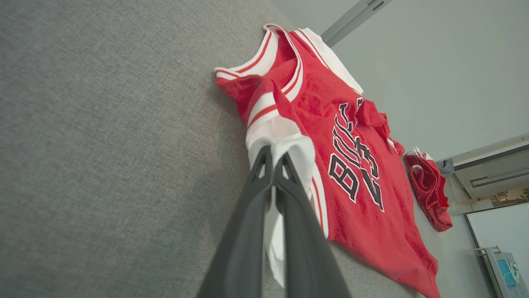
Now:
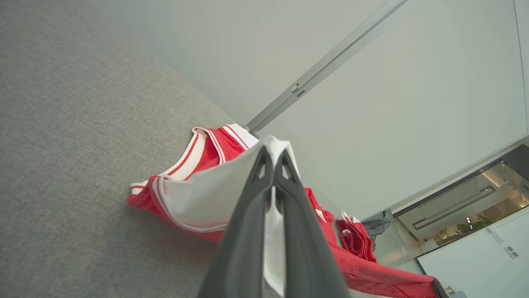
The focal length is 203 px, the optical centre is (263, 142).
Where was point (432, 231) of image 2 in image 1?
[489, 192]
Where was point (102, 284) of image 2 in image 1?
[195, 160]
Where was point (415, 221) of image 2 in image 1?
[475, 178]
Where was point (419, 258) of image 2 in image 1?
[468, 215]
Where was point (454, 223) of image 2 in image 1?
[520, 187]
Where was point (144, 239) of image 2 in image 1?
[230, 126]
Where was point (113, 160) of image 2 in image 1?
[191, 40]
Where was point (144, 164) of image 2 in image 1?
[222, 52]
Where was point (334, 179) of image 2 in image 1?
[398, 119]
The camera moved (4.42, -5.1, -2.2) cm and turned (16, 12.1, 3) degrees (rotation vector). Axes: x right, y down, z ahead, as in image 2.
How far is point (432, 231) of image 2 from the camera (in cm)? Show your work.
Same point in image 1: (489, 192)
Lens distortion: too large to triangulate
Estimated depth ≈ 346.0 cm
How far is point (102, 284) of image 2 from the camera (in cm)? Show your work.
Same point in image 1: (195, 160)
Lens distortion: too large to triangulate
Estimated depth ≈ 13.7 cm
